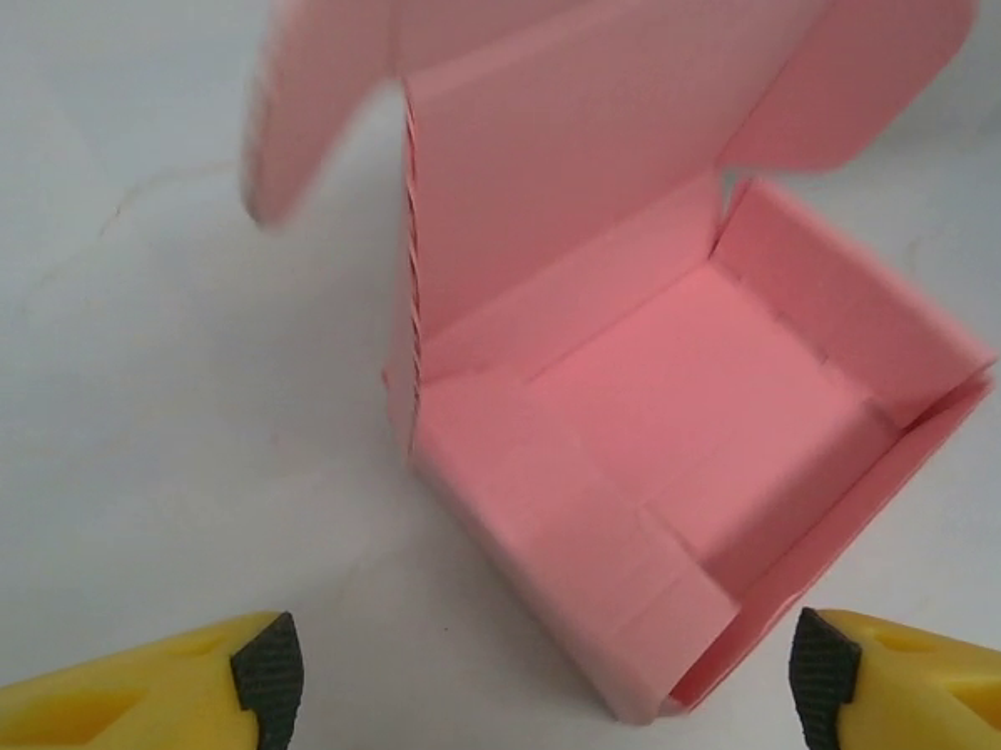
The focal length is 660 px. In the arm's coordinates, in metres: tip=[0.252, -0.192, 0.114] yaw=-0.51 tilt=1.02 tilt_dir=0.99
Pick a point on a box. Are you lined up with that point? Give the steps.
Box: at (702, 451)
Spot straight below the gripper: (503, 724)
Error right in the picture: about 0.065 m
Error up in the picture: about 0.083 m
Picture right, in the arm's axes = (cos(yaw), sin(yaw)) = (cos(-0.51), sin(-0.51)) = (0.873, -0.488)
Picture up, in the arm's axes = (-sin(yaw), cos(yaw)) = (0.488, 0.873)
Move = error right * picture right + error up * picture up = 0.065 * (0.873, -0.488) + 0.083 * (0.488, 0.873) = (0.097, 0.041) m
Target = tip + move = (0.252, -0.192) + (0.097, 0.041) = (0.349, -0.151) m
Distance to move = sqrt(0.097^2 + 0.041^2) = 0.105 m
Lined up (within 0.02 m)? 0.105 >= 0.02, so no
